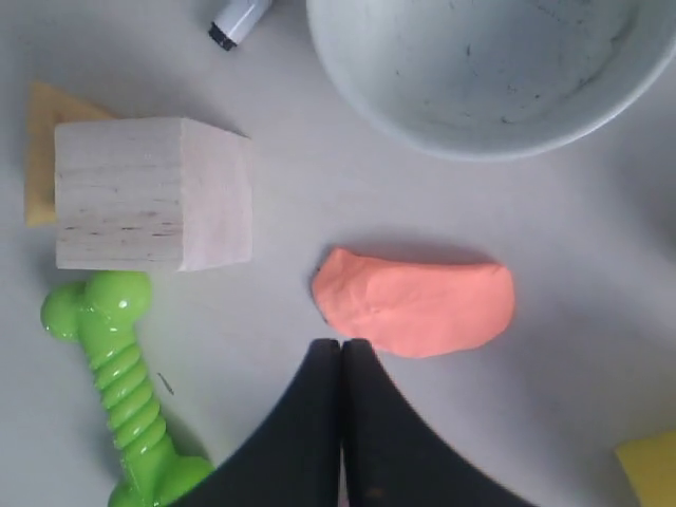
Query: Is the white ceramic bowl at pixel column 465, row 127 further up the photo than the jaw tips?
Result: yes
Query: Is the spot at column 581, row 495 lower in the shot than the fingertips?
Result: yes
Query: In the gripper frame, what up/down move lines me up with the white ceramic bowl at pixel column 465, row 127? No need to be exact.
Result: up: 4 centimeters
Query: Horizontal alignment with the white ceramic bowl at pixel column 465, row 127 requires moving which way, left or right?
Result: right
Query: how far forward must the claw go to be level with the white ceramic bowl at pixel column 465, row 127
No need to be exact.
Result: 11 centimeters
